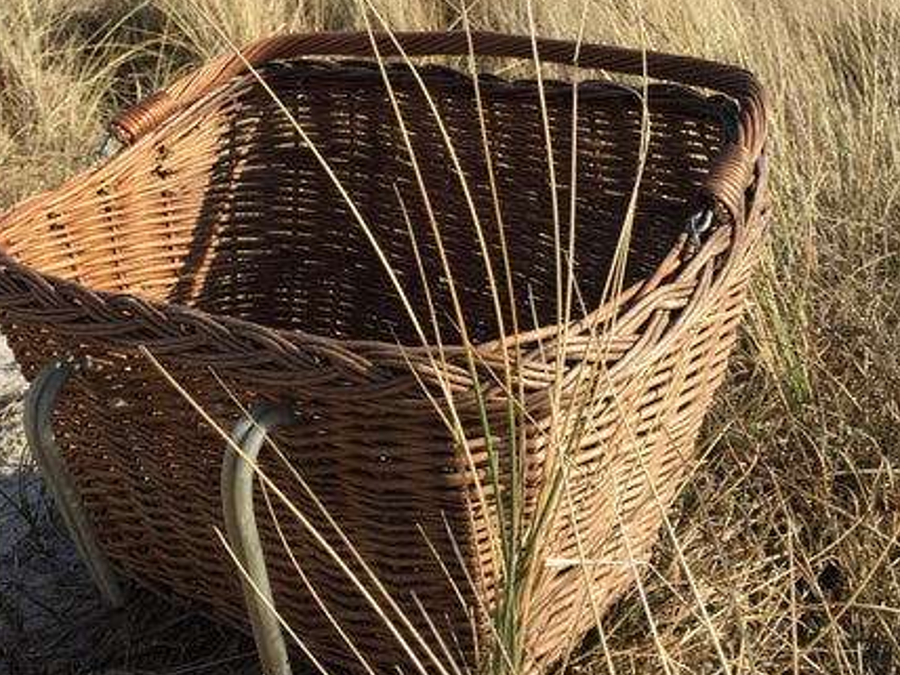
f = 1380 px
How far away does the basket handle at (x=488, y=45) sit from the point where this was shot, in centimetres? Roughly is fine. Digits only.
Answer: 86
